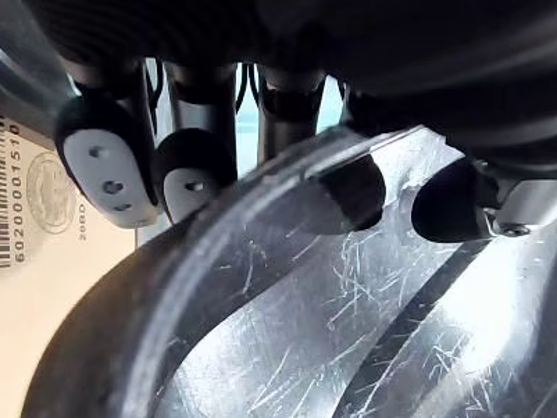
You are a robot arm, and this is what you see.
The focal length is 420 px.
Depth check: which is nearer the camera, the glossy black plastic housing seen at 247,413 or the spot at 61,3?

The spot at 61,3.

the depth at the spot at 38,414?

Around 0.064 m.

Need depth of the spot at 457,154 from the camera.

Around 0.141 m.

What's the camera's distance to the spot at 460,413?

Around 0.156 m.

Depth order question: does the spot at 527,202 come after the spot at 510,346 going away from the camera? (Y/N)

N.

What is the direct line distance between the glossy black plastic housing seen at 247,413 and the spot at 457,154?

Around 0.104 m.

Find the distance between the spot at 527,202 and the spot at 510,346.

Around 0.124 m.

